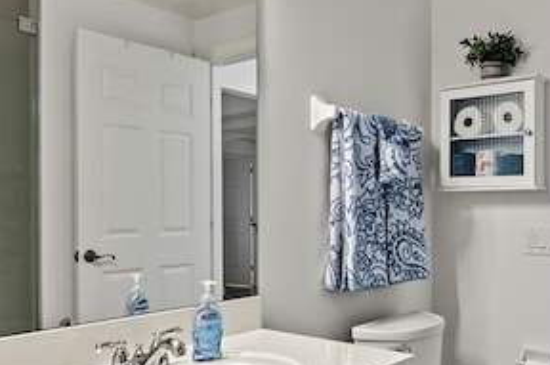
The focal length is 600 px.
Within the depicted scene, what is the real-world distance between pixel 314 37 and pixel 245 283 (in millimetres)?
879

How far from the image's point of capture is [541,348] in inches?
90.3

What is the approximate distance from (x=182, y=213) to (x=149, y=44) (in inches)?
17.8

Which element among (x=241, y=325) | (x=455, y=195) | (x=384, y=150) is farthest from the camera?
(x=455, y=195)

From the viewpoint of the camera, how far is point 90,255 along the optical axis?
1.51m

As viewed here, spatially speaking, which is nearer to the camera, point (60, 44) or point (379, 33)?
point (60, 44)

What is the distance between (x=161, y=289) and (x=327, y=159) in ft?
2.56

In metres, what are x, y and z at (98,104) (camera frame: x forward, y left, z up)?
(1.55, 0.41, 0.18)

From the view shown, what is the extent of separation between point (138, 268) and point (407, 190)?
111 cm

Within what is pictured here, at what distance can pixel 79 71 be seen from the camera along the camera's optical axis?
1513mm

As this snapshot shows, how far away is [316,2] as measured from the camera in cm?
213

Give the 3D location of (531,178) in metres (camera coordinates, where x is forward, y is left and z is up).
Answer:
(2.26, -1.01, 0.02)

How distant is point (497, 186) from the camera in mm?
2365

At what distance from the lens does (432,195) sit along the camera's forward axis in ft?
8.81

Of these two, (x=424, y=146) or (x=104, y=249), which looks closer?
(x=104, y=249)

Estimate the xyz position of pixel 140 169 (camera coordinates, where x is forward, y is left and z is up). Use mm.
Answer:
(1616, 334, 30)

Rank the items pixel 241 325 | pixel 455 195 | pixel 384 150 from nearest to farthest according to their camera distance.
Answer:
1. pixel 241 325
2. pixel 384 150
3. pixel 455 195

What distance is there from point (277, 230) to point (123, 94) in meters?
0.64

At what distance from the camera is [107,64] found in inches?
61.9

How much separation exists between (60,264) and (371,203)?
1076mm

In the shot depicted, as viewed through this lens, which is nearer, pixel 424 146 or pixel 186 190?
pixel 186 190

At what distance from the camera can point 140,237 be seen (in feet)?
5.28

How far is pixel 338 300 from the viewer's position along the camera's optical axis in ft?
7.06
